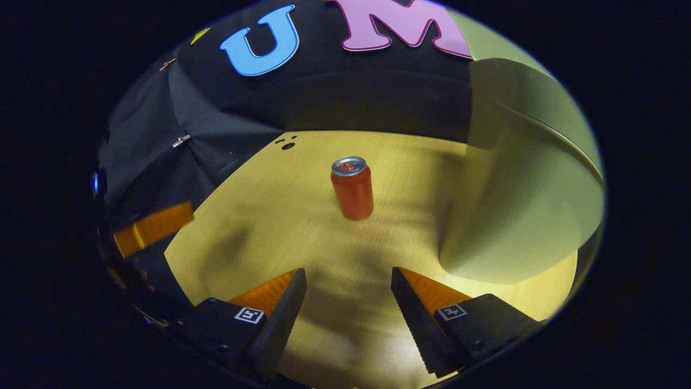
Determine whether the red pop can is wider than 0.044 meters. Return a boolean.
Answer: true
Estimate the distance between the camera and the wooden desktop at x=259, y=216. Answer in meters. A rough figure will do. Tell me briefly.
Answer: The wooden desktop sits about 0.37 meters away.
What's the distance between the red pop can at x=352, y=188 and the wooden desktop at x=259, y=216? Answer in meters. A rough figure will do. Tell me briefly.
Answer: About 0.25 meters apart.
